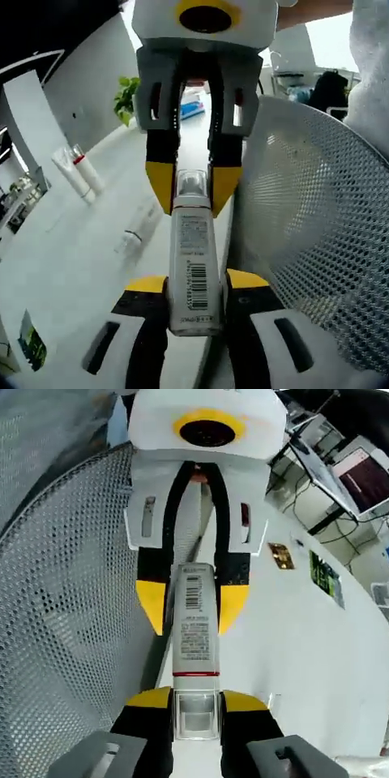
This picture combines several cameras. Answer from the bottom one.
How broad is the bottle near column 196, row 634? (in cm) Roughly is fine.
around 3 centimetres
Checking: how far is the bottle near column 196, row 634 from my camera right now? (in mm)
around 114 millimetres
